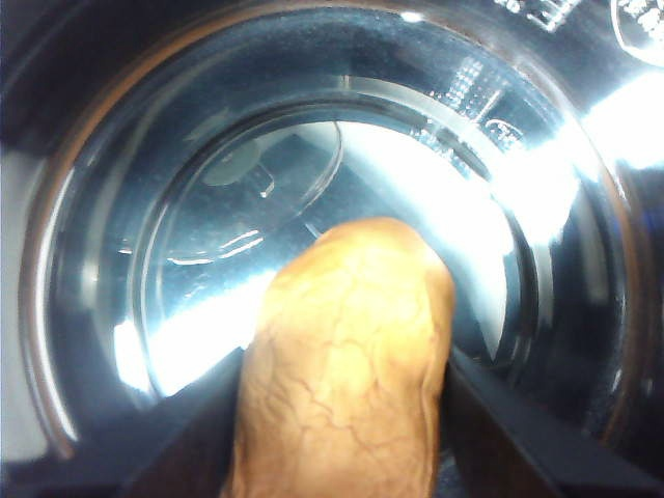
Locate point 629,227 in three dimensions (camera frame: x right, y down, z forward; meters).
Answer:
(0.080, -0.006, 0.131)

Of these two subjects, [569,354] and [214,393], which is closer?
[214,393]

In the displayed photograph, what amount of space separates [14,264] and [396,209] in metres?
0.121

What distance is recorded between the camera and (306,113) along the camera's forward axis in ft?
0.539

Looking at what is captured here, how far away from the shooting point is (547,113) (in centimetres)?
13.7

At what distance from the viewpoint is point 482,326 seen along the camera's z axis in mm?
164

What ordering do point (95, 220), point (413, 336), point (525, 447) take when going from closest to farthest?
point (525, 447) → point (413, 336) → point (95, 220)

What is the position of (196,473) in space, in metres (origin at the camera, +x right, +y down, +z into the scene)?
(-0.026, 0.041, 0.086)

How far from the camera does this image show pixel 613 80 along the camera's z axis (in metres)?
0.116

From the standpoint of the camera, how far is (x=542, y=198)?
150mm

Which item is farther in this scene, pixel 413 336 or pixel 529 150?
pixel 529 150

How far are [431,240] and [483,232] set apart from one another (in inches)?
0.74

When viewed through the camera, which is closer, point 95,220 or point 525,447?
point 525,447

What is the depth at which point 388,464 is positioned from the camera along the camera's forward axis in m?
0.089

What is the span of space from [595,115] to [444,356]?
0.254 ft

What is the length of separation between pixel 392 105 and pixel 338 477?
0.118 metres

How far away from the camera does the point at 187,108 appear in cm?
15.4

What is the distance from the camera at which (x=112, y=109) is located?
14.4cm

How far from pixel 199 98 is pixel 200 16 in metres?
0.026

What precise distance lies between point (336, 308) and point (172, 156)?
9.7 centimetres

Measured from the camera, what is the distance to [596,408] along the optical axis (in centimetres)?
13.1

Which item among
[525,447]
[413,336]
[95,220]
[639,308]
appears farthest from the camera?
[95,220]

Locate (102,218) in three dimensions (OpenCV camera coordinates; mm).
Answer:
(-79, -10, 156)
